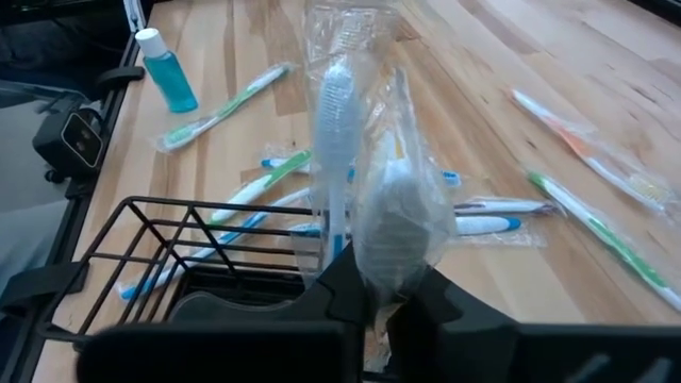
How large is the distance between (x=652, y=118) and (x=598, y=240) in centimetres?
18.1

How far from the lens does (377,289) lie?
0.076 meters

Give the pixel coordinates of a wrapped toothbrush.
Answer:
(332, 127)

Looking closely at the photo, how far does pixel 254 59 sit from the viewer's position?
47.4 centimetres

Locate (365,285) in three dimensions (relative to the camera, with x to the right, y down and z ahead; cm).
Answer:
(0.6, 2.1, 7.7)

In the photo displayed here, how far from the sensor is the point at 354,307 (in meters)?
0.063

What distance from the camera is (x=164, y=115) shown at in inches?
15.89

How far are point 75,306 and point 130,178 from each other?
0.429 ft

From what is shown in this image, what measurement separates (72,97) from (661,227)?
5.055ft

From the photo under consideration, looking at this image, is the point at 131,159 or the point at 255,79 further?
the point at 255,79

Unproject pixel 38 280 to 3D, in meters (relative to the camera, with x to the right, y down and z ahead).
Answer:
(-0.232, 0.067, 0.264)

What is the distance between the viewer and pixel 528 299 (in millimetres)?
235

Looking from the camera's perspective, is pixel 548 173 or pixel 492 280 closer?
pixel 492 280

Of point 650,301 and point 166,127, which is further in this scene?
point 166,127

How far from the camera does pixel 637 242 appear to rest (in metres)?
0.257

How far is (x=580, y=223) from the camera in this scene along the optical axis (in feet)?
0.888

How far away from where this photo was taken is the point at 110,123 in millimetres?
400

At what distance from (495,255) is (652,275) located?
0.102 meters
